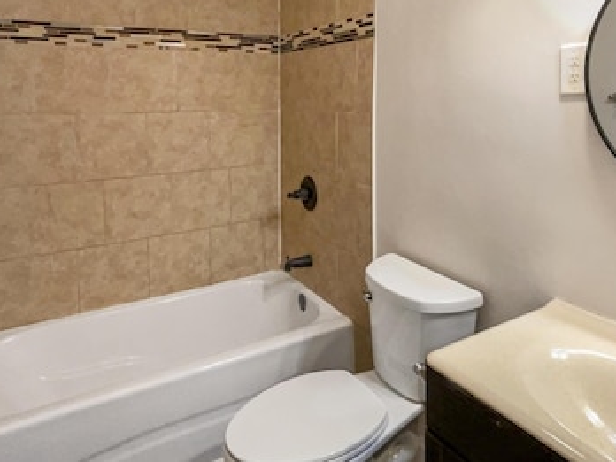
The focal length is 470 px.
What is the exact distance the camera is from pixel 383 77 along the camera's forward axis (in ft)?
5.59

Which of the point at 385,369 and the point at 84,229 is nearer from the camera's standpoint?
the point at 385,369

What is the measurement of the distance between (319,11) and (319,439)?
1.68 metres

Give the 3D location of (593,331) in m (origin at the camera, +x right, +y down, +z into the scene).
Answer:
(0.68, 0.23, 1.13)

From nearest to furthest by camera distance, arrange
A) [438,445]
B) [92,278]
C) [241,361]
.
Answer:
[438,445], [241,361], [92,278]

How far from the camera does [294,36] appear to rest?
7.35 ft

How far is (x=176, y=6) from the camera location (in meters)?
2.11

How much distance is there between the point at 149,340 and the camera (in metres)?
2.43

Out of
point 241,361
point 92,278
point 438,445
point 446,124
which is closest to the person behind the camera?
point 438,445

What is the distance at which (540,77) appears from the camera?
1.17m

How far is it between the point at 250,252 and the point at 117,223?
697 mm

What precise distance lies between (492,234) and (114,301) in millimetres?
1769

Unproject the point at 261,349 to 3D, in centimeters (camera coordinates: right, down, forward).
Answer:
(-18, 44, 195)

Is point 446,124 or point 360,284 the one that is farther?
point 360,284

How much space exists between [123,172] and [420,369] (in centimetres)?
156

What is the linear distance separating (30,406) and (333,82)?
72.5 inches

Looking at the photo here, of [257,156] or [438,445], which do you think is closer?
[438,445]

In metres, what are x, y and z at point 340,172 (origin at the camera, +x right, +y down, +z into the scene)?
(0.15, -0.27, 2.05)

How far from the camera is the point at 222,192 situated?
2463mm

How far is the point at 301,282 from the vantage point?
251cm

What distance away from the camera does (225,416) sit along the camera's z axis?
196 cm

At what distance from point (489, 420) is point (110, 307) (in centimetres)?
189

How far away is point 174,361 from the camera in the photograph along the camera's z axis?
8.14 feet
